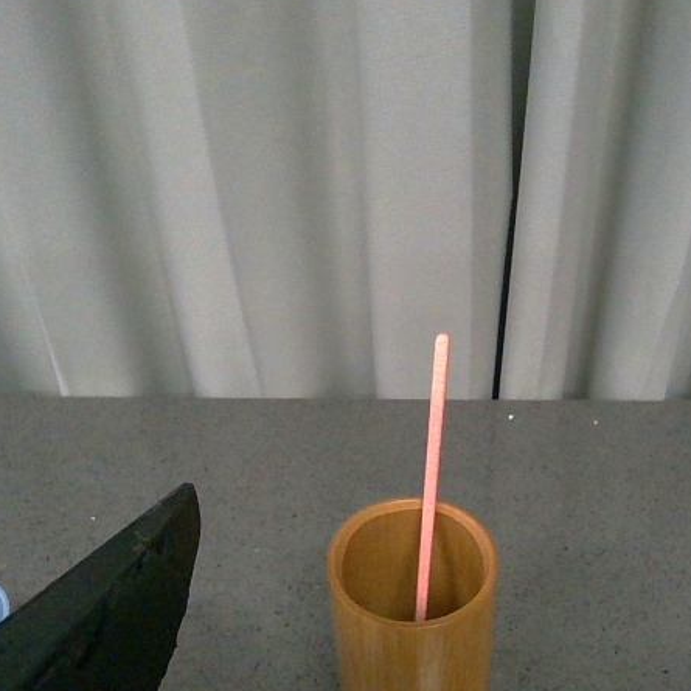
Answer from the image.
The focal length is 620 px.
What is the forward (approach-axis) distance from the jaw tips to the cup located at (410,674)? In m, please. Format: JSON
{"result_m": 0.089}
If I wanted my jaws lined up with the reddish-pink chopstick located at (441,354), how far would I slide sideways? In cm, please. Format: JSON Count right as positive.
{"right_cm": 1.6}
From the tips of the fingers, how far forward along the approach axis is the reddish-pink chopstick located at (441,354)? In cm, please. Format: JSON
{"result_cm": 19.3}
